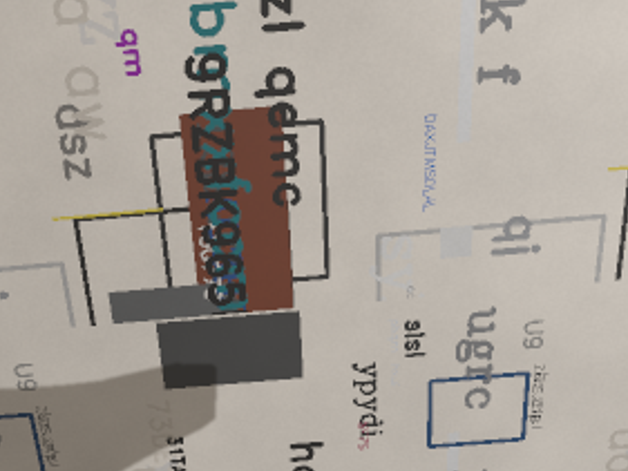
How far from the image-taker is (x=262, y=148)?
190 mm

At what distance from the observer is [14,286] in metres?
0.194

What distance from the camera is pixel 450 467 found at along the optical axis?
0.742ft

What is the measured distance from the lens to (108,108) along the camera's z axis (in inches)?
7.19

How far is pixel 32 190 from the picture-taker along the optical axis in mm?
187

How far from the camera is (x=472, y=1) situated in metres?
0.185

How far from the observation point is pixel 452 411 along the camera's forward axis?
0.220 meters
